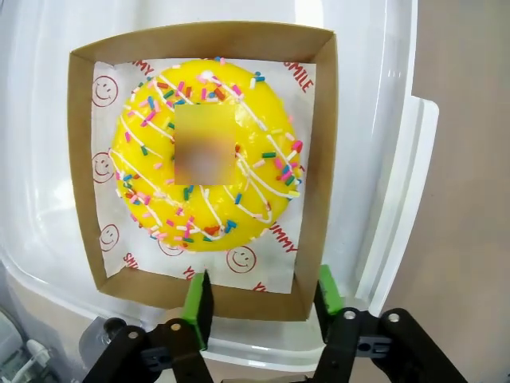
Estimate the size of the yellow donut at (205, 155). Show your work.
Actual size ≈ 8.9 cm
Edge pixels: (162, 72), (247, 242)
Size in the image = √((247 − 162)² + (242 − 72)²) = 190 px
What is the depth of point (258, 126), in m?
0.118
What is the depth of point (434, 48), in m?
0.124
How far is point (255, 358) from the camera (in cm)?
17.1
